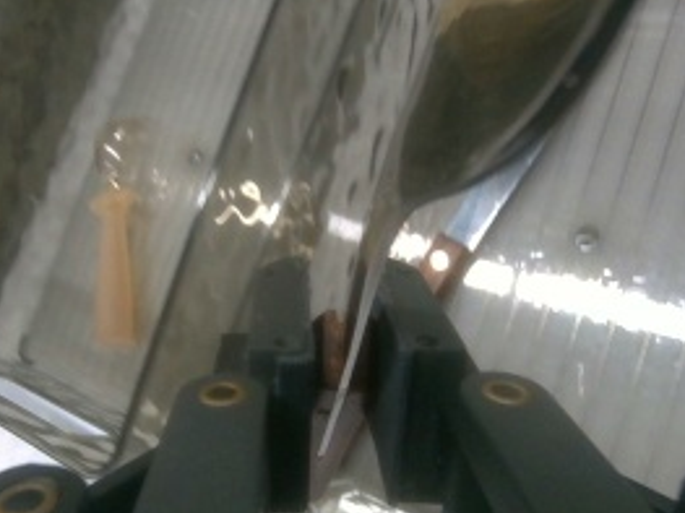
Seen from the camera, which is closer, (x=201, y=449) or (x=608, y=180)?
(x=201, y=449)

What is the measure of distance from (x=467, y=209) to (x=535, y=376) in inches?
2.60

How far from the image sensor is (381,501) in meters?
0.207

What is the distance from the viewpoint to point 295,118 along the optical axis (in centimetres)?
20.4

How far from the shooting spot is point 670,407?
18.6 cm

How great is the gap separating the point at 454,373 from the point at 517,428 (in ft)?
0.044

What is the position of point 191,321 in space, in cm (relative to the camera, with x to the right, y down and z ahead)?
(-5.0, 2.1, 18.1)

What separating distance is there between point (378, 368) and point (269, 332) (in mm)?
18

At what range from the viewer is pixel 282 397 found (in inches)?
2.90

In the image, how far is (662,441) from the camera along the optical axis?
18.4 cm

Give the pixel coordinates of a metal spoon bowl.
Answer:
[498,40]

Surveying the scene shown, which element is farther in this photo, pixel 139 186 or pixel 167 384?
pixel 139 186

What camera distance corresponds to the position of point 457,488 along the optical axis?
2.89 inches

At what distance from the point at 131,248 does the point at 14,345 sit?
0.095m

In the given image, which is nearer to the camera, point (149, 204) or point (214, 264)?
point (214, 264)

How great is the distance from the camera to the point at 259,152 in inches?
7.58

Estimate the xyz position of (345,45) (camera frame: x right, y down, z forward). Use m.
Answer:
(0.000, -0.064, 0.174)

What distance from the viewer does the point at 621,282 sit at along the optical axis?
0.201m
